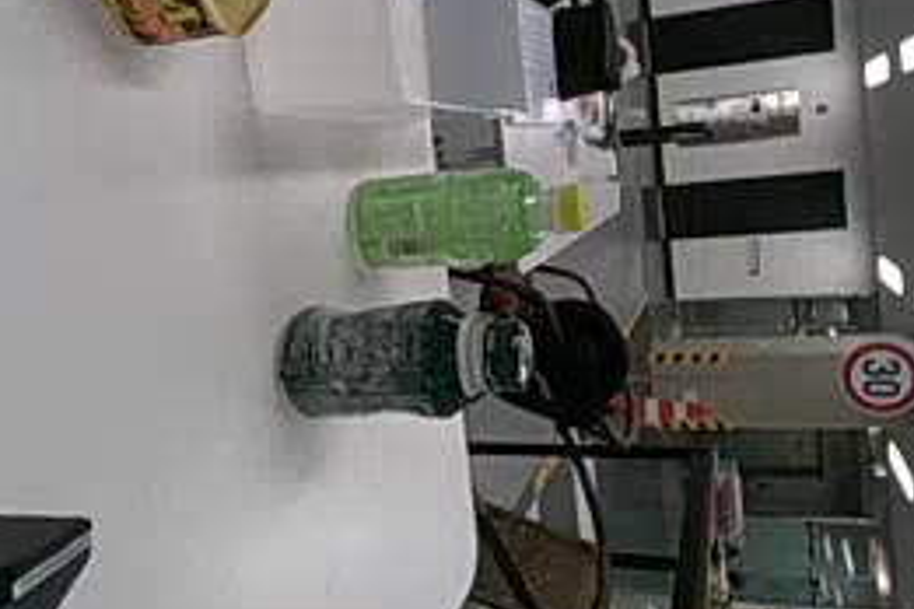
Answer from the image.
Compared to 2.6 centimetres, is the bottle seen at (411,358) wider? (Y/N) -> Y
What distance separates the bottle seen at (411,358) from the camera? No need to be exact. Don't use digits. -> Thirty-nine centimetres
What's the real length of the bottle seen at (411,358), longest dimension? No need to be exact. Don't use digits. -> Fourteen centimetres
